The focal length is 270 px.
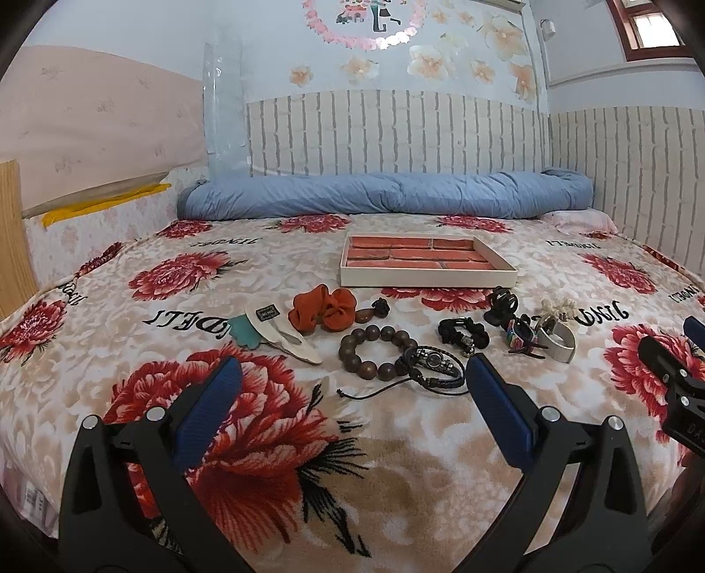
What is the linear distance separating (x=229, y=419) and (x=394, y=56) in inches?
65.90

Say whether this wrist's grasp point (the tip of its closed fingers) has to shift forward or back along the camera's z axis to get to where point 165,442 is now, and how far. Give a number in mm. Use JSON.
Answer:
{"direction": "back", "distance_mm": 77}

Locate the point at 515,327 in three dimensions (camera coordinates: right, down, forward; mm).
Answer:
(211, 61, 305)

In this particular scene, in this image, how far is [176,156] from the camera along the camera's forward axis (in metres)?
1.006

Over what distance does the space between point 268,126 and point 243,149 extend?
0.655 ft

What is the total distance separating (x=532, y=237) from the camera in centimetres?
76.9

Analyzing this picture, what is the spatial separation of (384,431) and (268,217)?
1.019 meters

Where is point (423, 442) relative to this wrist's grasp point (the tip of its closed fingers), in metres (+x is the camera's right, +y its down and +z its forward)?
(0.057, 0.094, 0.054)

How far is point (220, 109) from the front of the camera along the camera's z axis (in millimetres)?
1228

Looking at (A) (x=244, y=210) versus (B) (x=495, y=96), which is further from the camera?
(B) (x=495, y=96)

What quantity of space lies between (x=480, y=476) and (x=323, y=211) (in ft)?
3.366

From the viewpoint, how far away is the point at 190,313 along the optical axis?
38.7 cm

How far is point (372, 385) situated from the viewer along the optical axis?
0.256 m

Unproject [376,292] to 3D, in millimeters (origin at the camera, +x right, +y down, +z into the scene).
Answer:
(40, 20, 454)

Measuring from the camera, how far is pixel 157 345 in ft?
0.988

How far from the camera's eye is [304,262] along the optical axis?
571 millimetres

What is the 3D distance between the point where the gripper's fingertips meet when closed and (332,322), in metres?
0.215

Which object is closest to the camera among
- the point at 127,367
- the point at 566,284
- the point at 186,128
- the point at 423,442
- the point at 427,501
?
the point at 427,501

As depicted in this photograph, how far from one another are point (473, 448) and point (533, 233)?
92.0cm

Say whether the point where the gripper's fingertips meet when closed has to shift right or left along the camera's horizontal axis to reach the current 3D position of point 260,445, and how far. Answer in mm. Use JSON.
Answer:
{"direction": "left", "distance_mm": 73}

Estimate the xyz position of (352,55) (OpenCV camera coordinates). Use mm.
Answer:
(-2, -1237, 1122)

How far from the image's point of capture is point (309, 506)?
0.444ft

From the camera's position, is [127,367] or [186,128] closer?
[127,367]

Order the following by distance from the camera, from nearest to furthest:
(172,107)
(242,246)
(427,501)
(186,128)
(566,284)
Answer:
(427,501), (566,284), (242,246), (172,107), (186,128)

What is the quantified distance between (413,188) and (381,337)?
867mm

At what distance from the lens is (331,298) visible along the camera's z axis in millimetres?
343

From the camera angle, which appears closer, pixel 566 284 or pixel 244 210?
pixel 566 284
